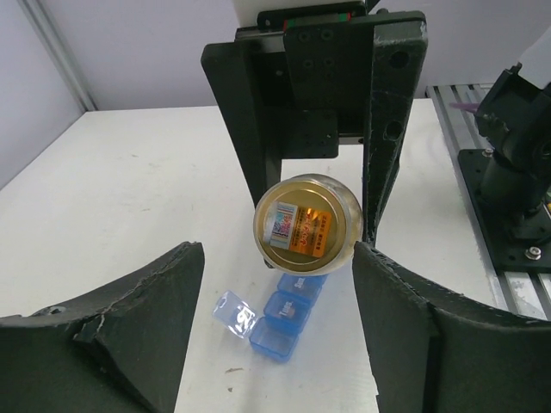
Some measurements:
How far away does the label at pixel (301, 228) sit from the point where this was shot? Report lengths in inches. 5.3 inches
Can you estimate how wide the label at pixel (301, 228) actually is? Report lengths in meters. 0.022 meters
